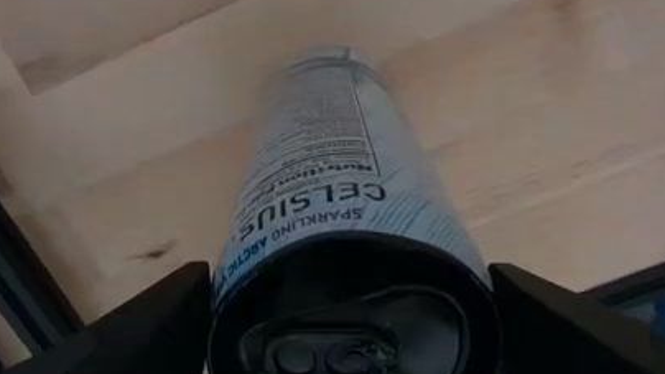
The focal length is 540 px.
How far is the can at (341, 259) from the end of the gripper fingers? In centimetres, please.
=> 1.5 cm.
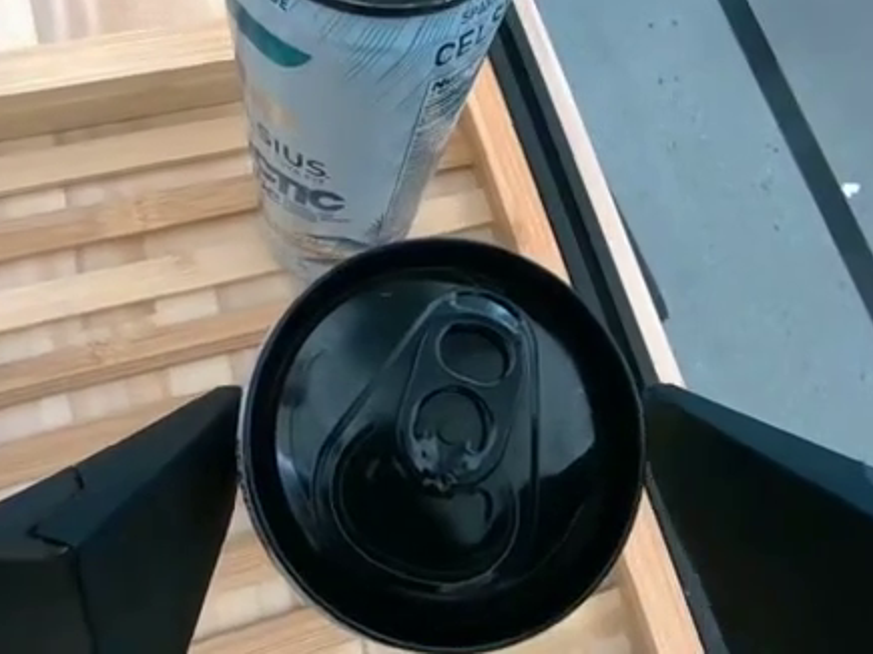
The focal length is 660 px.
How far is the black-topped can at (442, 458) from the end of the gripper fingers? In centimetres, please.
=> 1.5 cm.
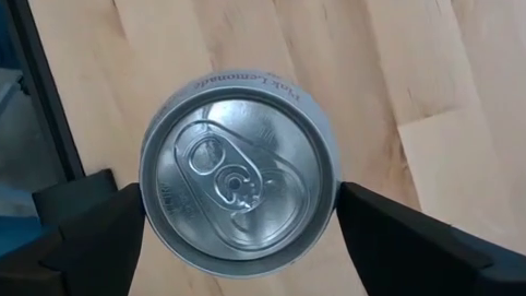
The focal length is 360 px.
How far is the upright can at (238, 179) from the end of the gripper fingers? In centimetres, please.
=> 1.3 cm.
